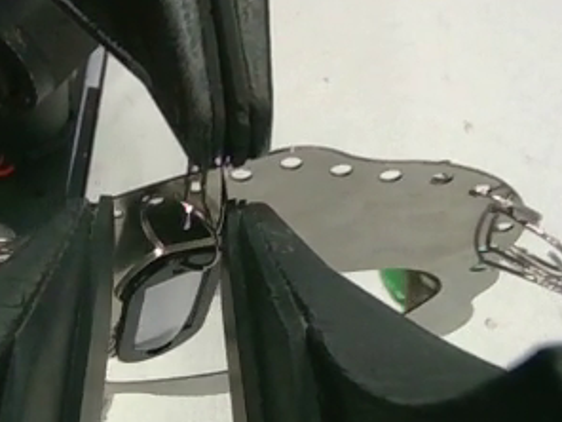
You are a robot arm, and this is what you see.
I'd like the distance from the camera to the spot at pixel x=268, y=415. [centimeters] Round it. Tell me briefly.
Close to 9 centimeters.
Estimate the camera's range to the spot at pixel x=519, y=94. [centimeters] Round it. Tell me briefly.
It's about 59 centimeters away.
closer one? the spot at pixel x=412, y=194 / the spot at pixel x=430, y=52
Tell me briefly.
It's the spot at pixel x=412, y=194.
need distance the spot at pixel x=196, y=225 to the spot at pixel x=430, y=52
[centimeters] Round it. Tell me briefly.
About 48 centimeters.
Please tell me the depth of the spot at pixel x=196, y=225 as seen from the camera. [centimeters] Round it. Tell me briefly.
It's roughly 14 centimeters from the lens.
